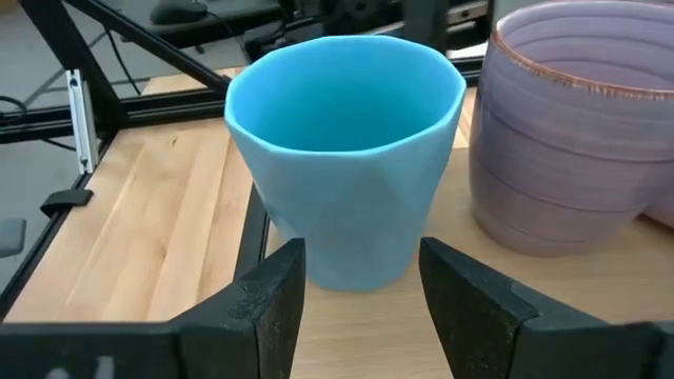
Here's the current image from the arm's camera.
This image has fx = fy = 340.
the spot at (536, 76) → the spot at (436, 308) length (cm): 8.4
depth reading for the spot at (62, 93) (cm): 61.3
farther object (the spot at (481, 120) | the spot at (436, 308)): spot at (481, 120)
d(the spot at (481, 120), the spot at (72, 170)) (cm): 60.7
the spot at (62, 93) to the spot at (498, 320) dist (cm): 78.5
